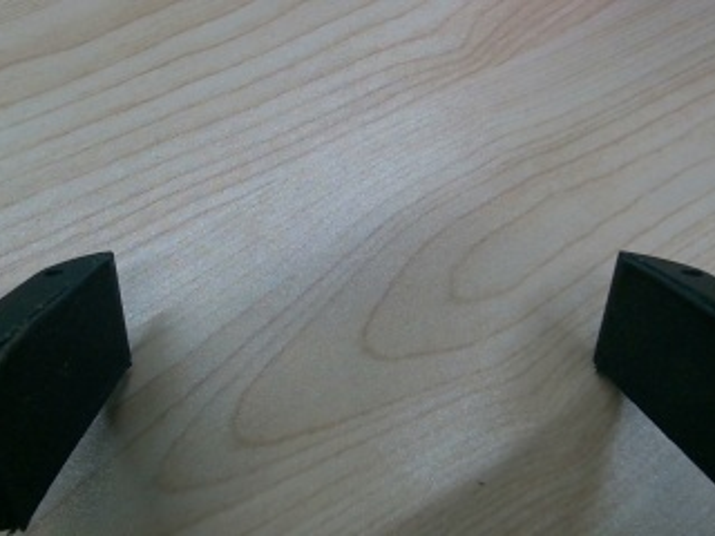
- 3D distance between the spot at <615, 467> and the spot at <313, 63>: 4.5 in.
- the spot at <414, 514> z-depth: 3.4 in.
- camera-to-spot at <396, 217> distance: 4.3 in.
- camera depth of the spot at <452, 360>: 3.8 in.
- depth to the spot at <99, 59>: 4.9 in.
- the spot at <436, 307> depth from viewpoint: 4.0 in.
